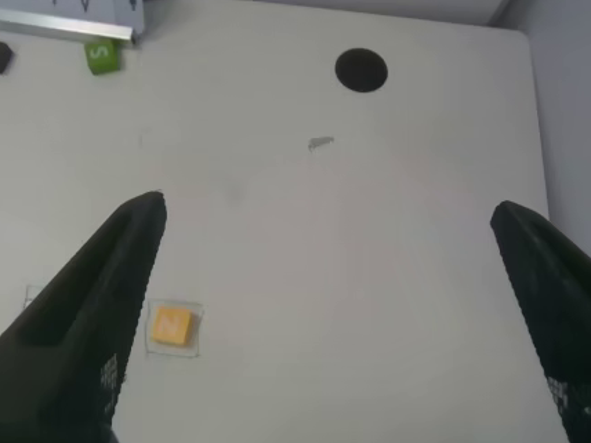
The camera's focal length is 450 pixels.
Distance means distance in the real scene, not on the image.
The distance of the spot at (x=131, y=380) from the spot at (x=345, y=347) is about 19 centimetres.
The camera is separated from the spot at (x=276, y=435) by 38 centimetres.
The spot at (x=131, y=380) appears at a camera distance of 38 centimetres.
Measured point to point, the spot at (x=276, y=435) and the spot at (x=26, y=427) are 35 centimetres apart.
The spot at (x=232, y=79) lies at a distance from the spot at (x=76, y=156) of about 18 centimetres.
The depth of the spot at (x=345, y=347) is 40 centimetres.
The camera is separated from the spot at (x=155, y=86) by 48 centimetres.
